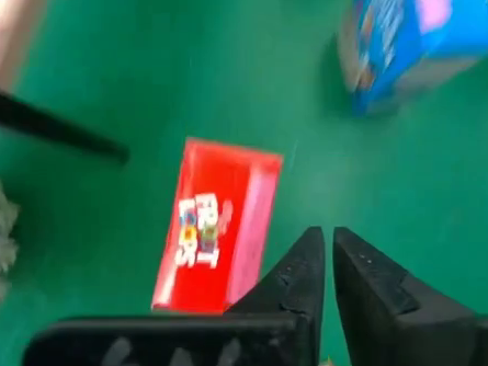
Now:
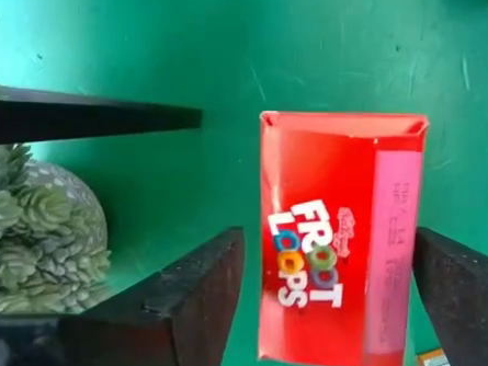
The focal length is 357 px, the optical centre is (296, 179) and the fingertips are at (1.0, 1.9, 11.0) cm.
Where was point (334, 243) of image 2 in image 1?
[218, 223]
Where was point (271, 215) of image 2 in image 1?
[182, 200]
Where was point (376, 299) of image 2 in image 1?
[239, 264]
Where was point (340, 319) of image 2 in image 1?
[213, 277]
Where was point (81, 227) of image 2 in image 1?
out of view
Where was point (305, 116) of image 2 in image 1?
[214, 145]
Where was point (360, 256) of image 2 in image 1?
[232, 234]
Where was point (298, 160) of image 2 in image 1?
[205, 168]
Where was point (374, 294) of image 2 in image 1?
[238, 259]
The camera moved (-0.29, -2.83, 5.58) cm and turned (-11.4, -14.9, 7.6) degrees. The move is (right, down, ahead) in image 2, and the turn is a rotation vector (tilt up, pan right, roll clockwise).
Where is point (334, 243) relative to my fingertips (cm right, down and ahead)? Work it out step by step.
Match in image 1: (218, 223)
Lens distortion: small
Corrected for the turn = (218, 223) rotated by (11.4, 14.9, -7.6) degrees = (314, 155)
Disparity in y = 155 − 243 = -88 px
Pixels from centre = 155 − 179 = -24 px
Depth = (focal length × move down − pixels from centre × move ahead) ÷ disparity = (357 × (-2.83) − (-24) × 5.58) ÷ (-88) = (-1010.31 − (-133.92)) ÷ (-88) = -876.39 ÷ (-88) = 10.0 cm
Right of the camera = (x − centre x) × depth ÷ focal length = (334 − 296) × 10.0 ÷ 357 = 1.1 cm
Down from the camera = (y − centre y) × depth ÷ focal length = (243 − 179) × 10.0 ÷ 357 = 1.8 cm
From the fingertips = (right, down, depth) − fingertips = (1.1, 1.8, 10.0) − (1.0, 1.9, 11.0) = (0.1, -0.1, -1.0) cm
Between the fingers? yes
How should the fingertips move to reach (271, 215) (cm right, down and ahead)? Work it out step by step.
Match in image 1: (182, 200)
Lens distortion: small
Corrected for the turn = (182, 200) rotated by (11.4, 14.9, -7.6) degrees = (277, 137)
Disparity in y = 137 − 215 = -78 px
Pixels from centre = 137 − 179 = -42 px
Depth = (focal length × move down − pixels from centre × move ahead) ÷ disparity = (357 × (-2.83) − (-42) × 5.58) ÷ (-78) = (-1010.31 − (-234.36)) ÷ (-78) = -775.95 ÷ (-78) = 9.9 cm
Right of the camera = (x − centre x) × depth ÷ focal length = (271 − 296) × 9.9 ÷ 357 = -0.7 cm
Down from the camera = (y − centre y) × depth ÷ focal length = (215 − 179) × 9.9 ÷ 357 = 1.0 cm
From the fingertips = (right, down, depth) − fingertips = (-0.7, 1.0, 9.9) − (1.0, 1.9, 11.0) = (-1.7, -0.9, -1.1) cm
Between the fingers? maybe
